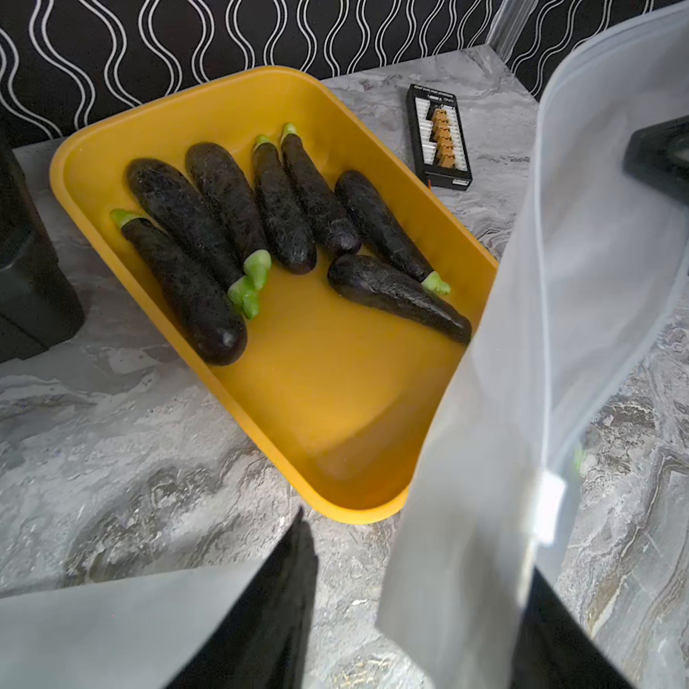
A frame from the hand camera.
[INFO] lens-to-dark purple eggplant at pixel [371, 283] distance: 34.3 centimetres
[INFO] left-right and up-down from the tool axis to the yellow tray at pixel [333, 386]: 5.8 centimetres left and 10.8 centimetres down
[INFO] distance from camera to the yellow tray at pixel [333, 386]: 33.7 centimetres
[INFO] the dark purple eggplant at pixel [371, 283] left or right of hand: Left
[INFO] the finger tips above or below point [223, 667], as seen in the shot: Above
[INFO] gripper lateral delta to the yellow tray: 5.8 centimetres left
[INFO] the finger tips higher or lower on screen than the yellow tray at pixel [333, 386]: Lower
